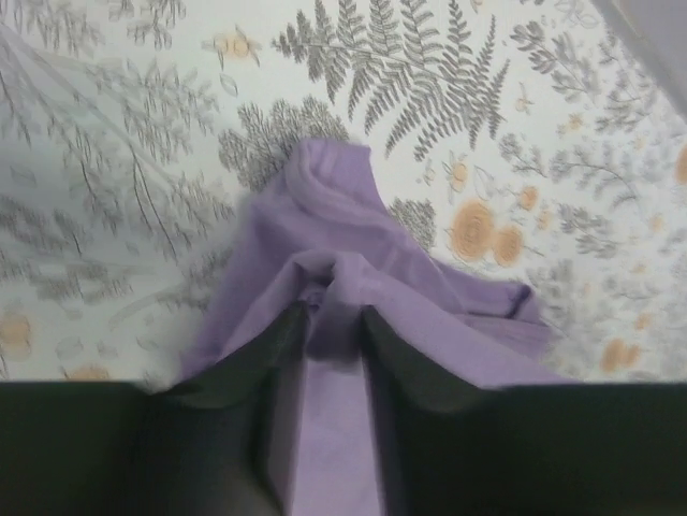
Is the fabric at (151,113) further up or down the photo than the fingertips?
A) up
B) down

A) up

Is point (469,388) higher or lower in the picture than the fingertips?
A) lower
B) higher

A) lower

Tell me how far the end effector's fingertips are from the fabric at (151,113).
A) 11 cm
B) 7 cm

A) 11 cm

